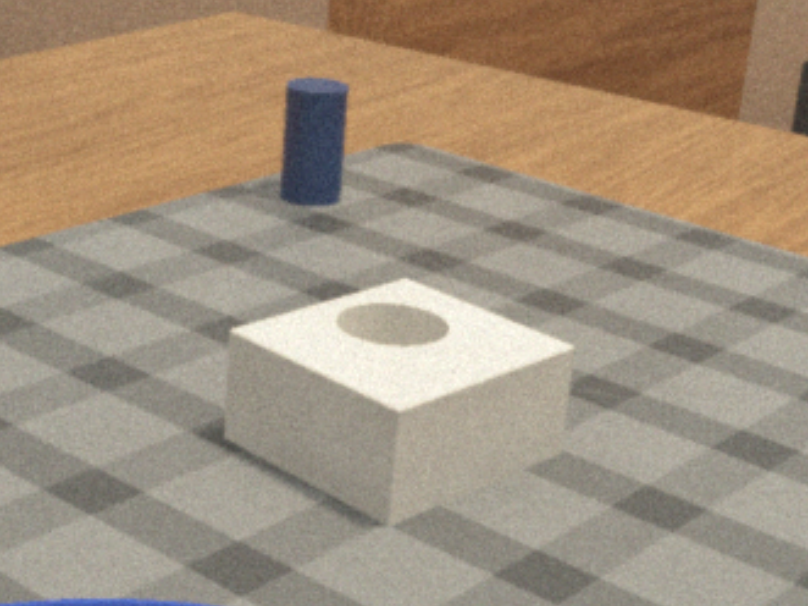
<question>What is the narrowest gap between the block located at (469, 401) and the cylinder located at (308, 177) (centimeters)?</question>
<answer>15.9</answer>
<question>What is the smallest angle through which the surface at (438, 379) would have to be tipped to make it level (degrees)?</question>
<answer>1</answer>
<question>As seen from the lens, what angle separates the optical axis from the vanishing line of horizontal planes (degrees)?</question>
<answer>21</answer>
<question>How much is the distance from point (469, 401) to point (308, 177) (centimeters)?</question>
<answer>23.4</answer>
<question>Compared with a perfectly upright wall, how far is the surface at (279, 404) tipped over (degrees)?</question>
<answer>0</answer>
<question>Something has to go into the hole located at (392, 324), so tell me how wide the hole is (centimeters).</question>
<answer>3.1</answer>
